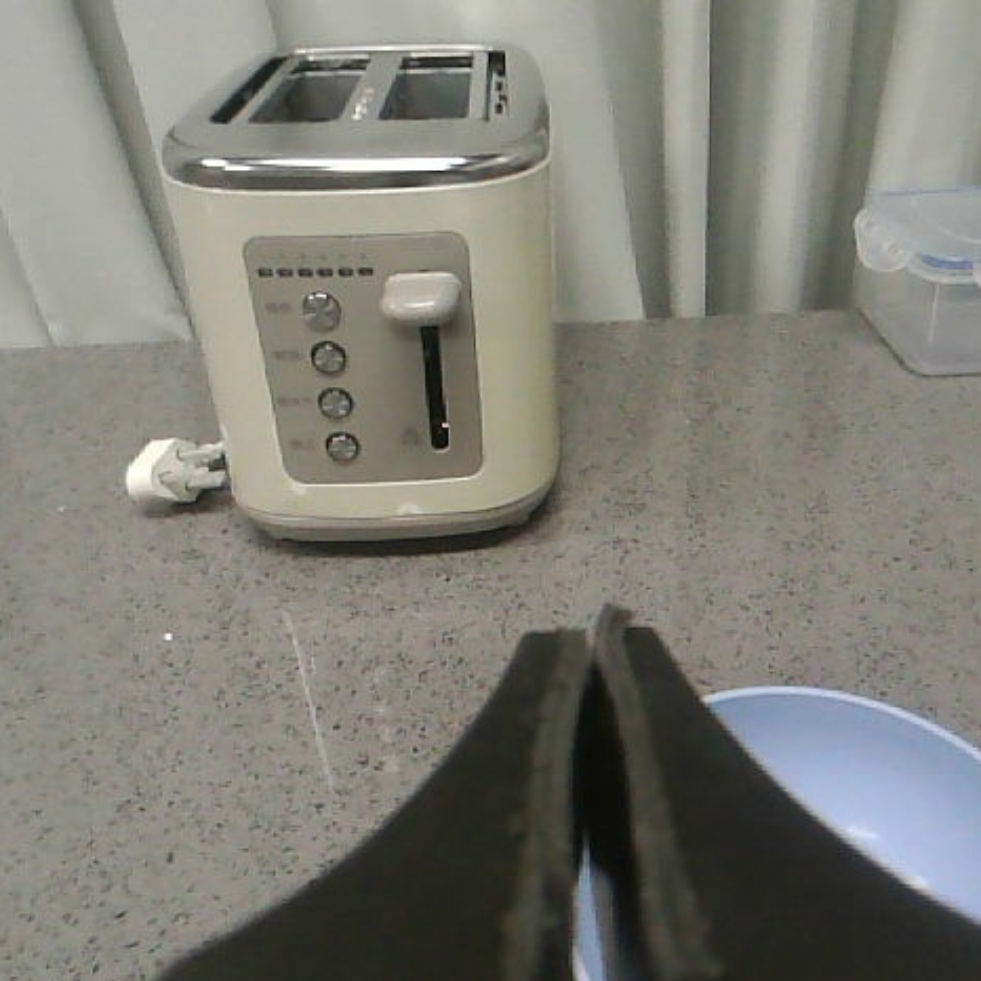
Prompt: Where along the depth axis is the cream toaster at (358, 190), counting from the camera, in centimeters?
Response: 37.4 centimeters from the camera.

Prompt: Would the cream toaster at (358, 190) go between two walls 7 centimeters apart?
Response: No

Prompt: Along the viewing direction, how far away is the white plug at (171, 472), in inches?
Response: The camera is 19.3 inches from the white plug at (171, 472).

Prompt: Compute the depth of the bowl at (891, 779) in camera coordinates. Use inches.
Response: 12.3 inches.

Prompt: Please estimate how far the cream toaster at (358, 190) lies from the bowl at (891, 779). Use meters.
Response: approx 0.268 meters

